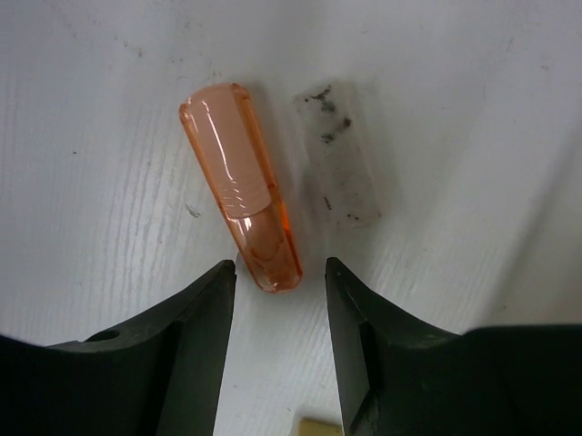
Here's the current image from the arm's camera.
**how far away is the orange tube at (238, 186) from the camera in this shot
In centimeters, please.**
13.6

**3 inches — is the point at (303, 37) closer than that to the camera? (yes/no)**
No.

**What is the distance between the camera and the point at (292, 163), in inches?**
5.6

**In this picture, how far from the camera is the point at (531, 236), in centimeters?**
14.6

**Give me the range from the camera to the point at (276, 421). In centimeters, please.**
17.5

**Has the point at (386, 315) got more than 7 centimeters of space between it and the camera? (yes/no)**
Yes.

